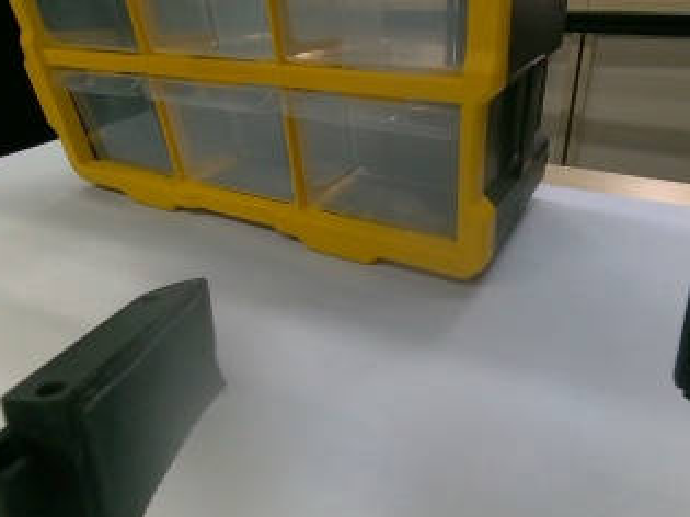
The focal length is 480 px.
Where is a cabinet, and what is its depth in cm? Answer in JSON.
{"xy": [290, 121], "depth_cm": 29.8}
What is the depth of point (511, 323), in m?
0.253
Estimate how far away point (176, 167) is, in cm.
37.2
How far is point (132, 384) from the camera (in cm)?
6.6
